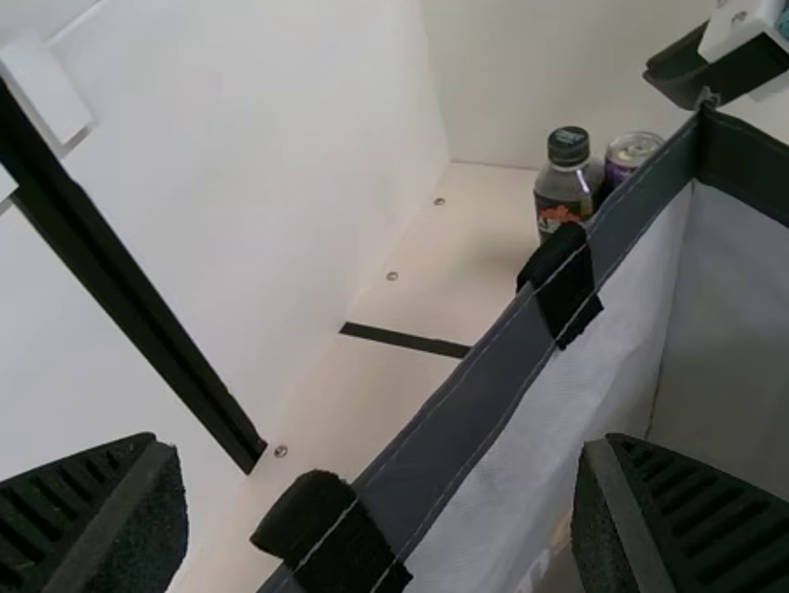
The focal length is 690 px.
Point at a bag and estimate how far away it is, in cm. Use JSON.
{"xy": [756, 314], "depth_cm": 29.2}
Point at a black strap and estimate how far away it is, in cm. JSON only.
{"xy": [325, 534], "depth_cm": 17.9}
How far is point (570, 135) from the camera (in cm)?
64.6
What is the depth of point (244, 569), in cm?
63.3
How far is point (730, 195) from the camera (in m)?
0.266
